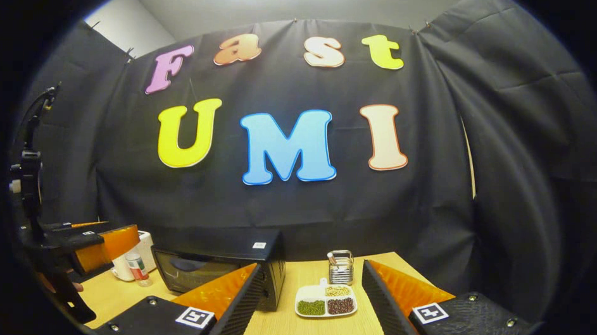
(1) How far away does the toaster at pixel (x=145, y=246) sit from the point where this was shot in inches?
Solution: About 21.3 inches.
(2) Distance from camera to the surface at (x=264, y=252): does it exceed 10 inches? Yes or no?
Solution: Yes.
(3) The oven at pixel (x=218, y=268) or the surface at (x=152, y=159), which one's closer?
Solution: The oven at pixel (x=218, y=268).
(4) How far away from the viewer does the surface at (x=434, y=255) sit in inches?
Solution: About 24.1 inches.
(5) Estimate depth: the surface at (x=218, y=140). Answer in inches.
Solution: About 28.3 inches.
